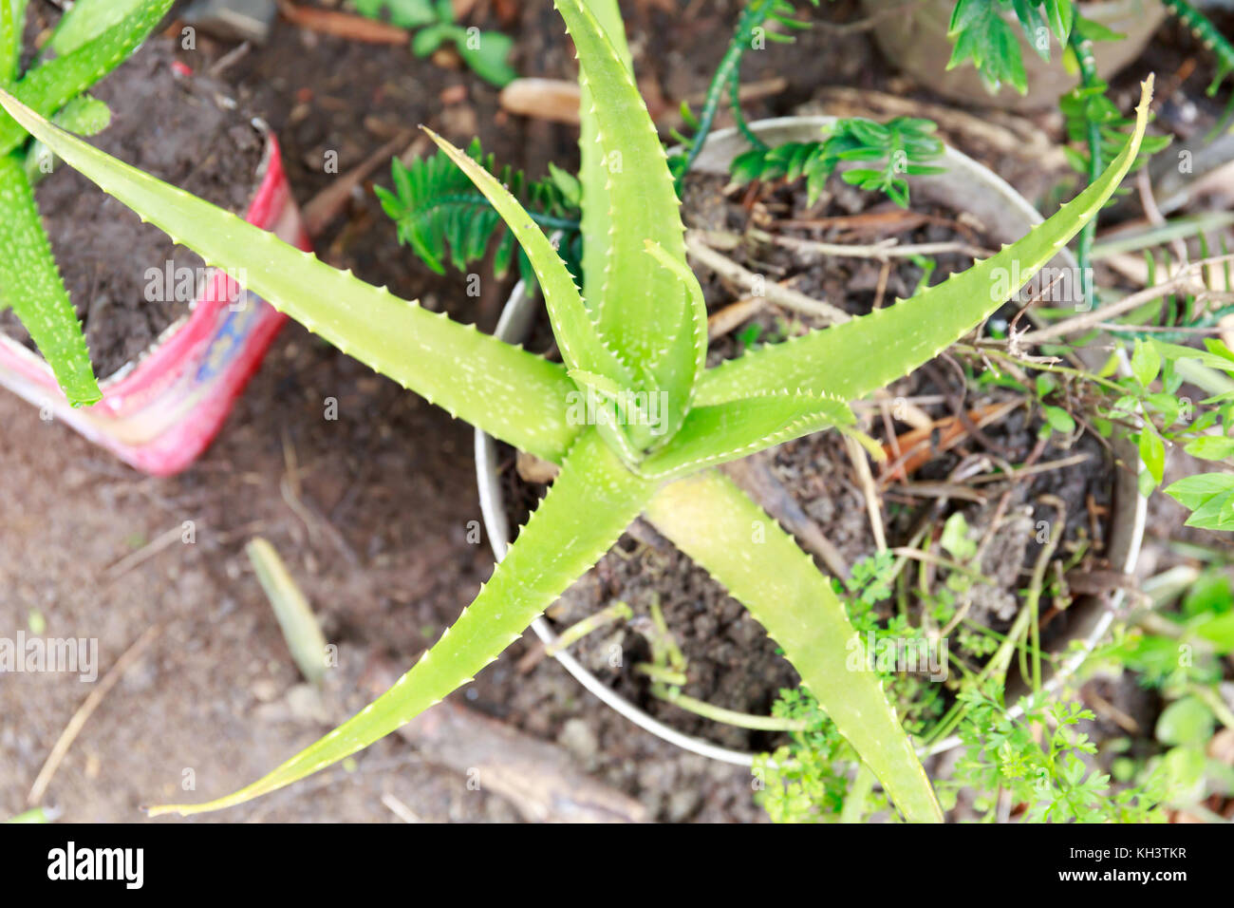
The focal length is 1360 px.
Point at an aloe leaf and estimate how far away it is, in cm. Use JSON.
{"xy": [494, 611], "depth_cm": 47.1}
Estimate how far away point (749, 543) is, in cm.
51.3
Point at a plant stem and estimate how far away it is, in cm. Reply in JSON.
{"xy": [1093, 160], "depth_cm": 58.1}
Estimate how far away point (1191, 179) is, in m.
0.727
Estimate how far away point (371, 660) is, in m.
0.704
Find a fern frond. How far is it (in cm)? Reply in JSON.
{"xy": [843, 146], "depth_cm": 56.1}
